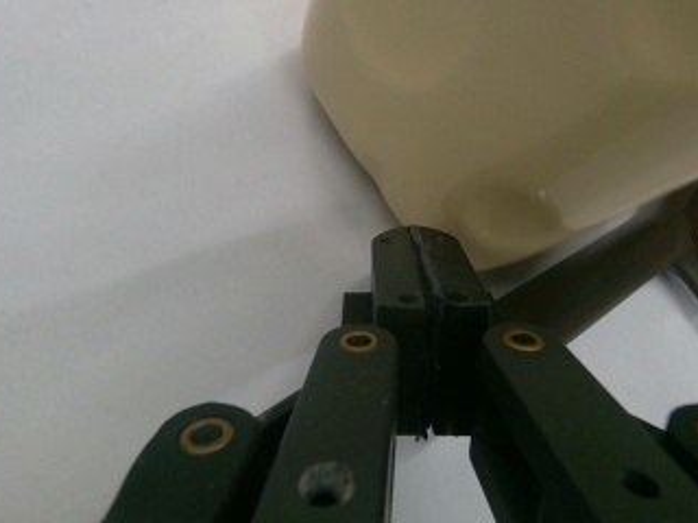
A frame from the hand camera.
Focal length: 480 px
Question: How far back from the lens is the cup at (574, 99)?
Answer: About 68 mm

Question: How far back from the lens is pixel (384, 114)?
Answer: About 101 mm

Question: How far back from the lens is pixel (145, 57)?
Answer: About 118 mm

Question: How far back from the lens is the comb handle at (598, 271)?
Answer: About 128 mm

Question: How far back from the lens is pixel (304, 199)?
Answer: About 120 mm

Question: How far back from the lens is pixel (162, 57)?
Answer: About 119 mm

